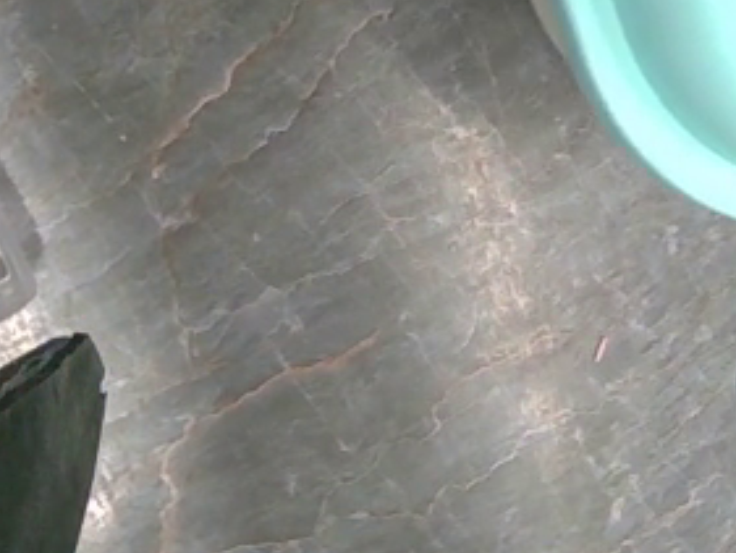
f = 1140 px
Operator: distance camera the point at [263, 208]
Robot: 0.358 m
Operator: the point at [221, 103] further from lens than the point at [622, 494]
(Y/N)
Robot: N
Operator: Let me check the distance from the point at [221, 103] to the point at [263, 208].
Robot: 0.035 m
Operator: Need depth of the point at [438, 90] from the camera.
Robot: 0.363 m
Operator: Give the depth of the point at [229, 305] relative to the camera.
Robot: 0.364 m
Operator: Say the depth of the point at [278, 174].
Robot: 0.357 m
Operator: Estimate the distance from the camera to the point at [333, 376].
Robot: 0.379 m
